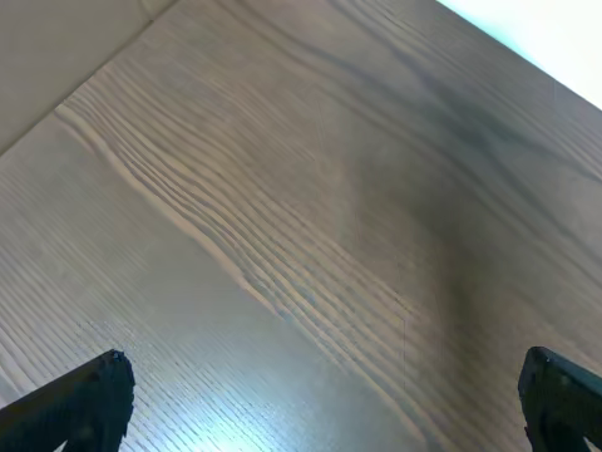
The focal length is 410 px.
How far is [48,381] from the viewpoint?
34.3cm

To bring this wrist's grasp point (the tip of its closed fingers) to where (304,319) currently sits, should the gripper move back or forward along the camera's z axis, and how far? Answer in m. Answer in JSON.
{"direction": "forward", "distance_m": 0.254}

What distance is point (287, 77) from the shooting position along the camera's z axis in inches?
16.35

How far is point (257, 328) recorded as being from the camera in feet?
1.144

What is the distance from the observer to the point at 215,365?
34.2 cm

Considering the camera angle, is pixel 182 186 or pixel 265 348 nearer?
pixel 265 348

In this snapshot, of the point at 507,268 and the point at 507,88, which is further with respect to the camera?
the point at 507,88

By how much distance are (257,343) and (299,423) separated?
72 millimetres

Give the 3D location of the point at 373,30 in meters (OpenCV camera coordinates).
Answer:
(0.077, -0.206, 0.427)

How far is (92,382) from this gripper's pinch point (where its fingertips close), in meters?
0.046

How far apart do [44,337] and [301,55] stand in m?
0.355

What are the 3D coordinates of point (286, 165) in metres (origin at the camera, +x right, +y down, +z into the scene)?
(-0.013, -0.058, 0.389)

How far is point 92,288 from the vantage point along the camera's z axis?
36.3cm

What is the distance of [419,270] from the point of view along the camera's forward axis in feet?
1.170

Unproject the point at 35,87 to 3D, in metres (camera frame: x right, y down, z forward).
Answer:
(-0.252, -0.132, 0.396)

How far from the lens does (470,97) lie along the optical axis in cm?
40.1

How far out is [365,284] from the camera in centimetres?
35.5

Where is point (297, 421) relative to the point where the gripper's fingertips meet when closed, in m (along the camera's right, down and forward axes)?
(-0.005, 0.124, 0.233)

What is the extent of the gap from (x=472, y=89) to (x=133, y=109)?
340 millimetres

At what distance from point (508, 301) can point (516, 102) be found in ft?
0.656

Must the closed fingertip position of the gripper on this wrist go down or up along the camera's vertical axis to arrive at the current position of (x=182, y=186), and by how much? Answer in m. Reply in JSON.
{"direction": "up", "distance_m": 0.071}

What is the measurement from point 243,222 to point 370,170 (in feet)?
0.421

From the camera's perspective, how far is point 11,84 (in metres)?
0.380

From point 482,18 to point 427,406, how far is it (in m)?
0.386

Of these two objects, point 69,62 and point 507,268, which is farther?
point 69,62
